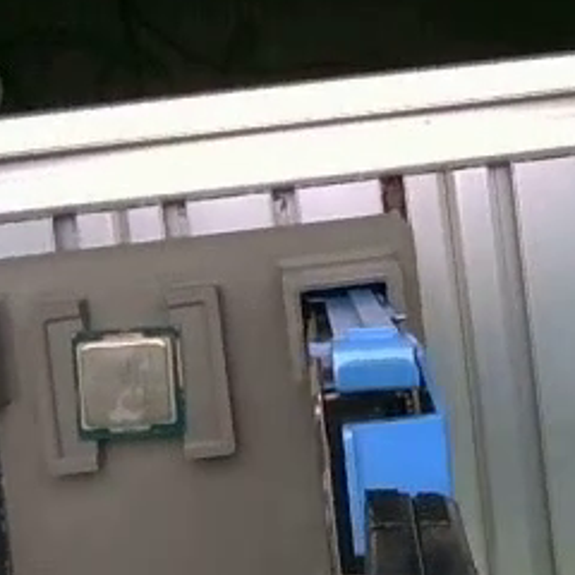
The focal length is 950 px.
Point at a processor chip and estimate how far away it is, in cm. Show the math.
Position in the image: (128, 370)
Endpoints: (76, 385), (179, 380)
Span in the image = √((179 - 76)² + (385 - 380)²) = 103 px
Actual span ≈ 3.5 cm
Depth = focal length · actual span / span in the image = 950 · 3.5 / 103 = 32.3 cm
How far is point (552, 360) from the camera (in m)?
0.35
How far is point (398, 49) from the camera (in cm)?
117.2
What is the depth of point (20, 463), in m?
0.33
